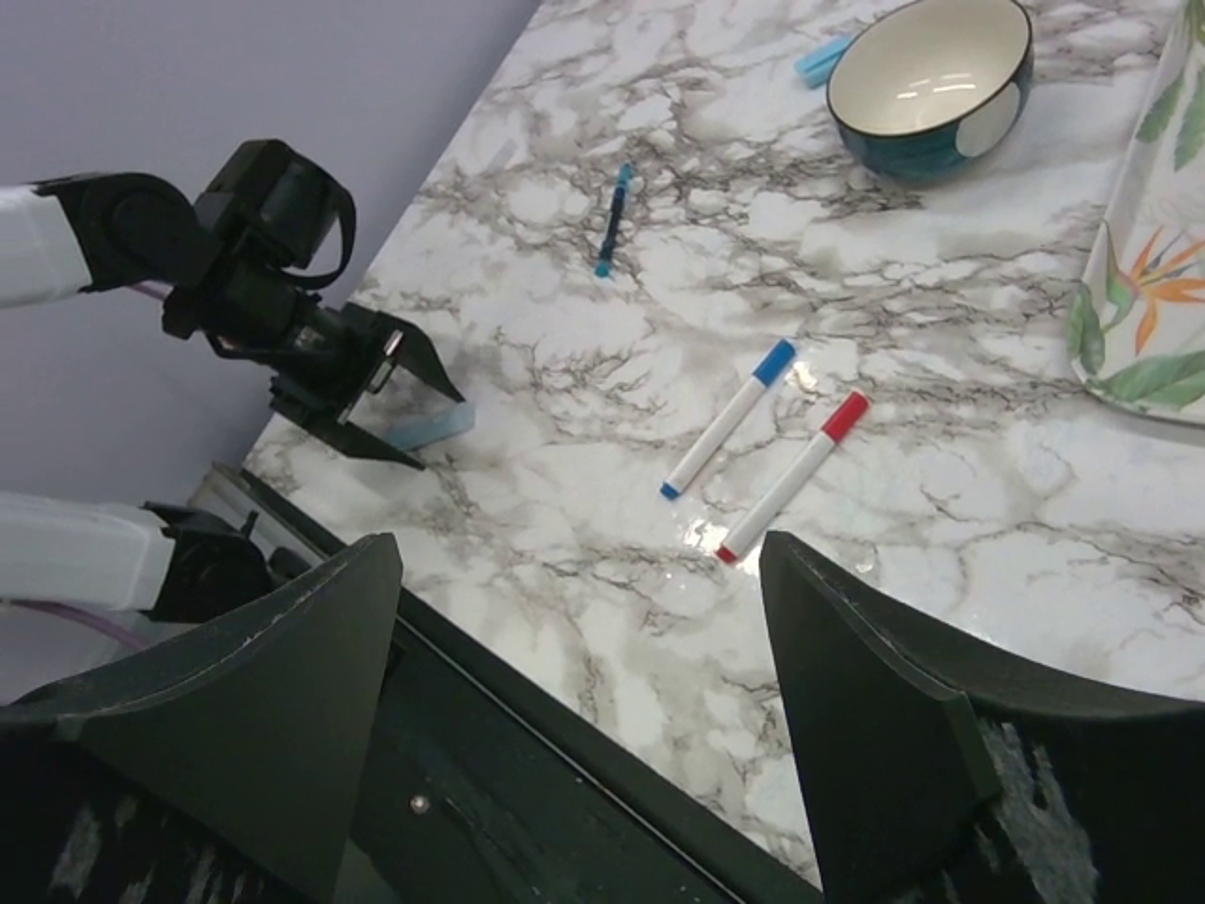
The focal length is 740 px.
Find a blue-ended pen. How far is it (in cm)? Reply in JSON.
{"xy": [626, 170], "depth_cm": 62.8}
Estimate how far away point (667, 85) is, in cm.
65.4
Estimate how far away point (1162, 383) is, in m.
0.346
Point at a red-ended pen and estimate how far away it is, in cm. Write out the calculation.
Location: (787, 484)
Endpoints: (723, 558), (866, 395)
Apparent span = √((866 − 723)² + (558 − 395)²) = 217 px
Actual span ≈ 12.3 cm
Depth = focal length × actual span / apparent span = 740 × 12.3 / 217 = 41.9 cm
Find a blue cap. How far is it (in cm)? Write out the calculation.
Location: (780, 356)
Endpoints: (759, 382), (790, 344)
Apparent span = √((790 − 759)² + (382 − 344)²) = 49 px
Actual span ≈ 3.1 cm
Depth = focal length × actual span / apparent span = 740 × 3.1 / 49 = 46.8 cm
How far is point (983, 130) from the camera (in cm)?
41.2
